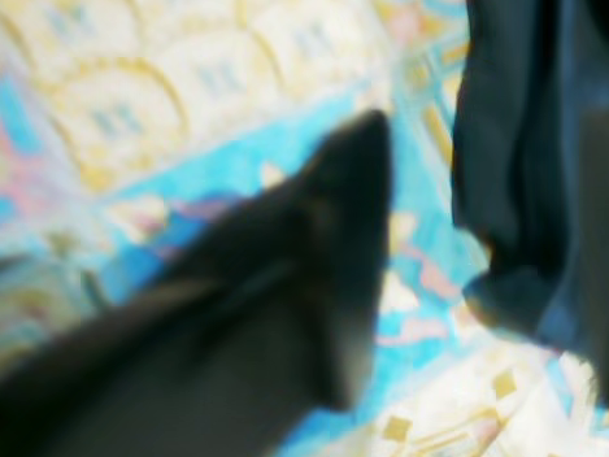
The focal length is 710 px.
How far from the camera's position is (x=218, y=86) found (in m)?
0.208

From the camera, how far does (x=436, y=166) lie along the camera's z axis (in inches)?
8.29

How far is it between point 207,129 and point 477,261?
0.085 meters

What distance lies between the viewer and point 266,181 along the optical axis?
207 millimetres

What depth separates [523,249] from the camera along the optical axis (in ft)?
0.688

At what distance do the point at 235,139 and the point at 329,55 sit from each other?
1.42 inches

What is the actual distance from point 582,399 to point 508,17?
0.402 feet

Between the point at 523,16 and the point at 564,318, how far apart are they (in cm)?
9.6

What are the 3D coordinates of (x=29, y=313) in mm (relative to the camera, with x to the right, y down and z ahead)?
(-65, 21, 203)

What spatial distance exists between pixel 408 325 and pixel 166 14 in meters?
0.109

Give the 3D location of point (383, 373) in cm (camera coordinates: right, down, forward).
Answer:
(2.3, 4.2, 20.6)

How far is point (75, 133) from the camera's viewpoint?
20.6cm

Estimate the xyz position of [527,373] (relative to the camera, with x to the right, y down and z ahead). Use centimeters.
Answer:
(6.7, 4.5, 20.9)

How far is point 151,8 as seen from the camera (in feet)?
0.682

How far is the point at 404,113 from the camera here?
210mm

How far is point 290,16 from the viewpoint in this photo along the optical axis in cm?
21.0

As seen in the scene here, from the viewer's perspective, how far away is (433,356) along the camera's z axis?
0.681 feet

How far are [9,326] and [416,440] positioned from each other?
0.357 ft
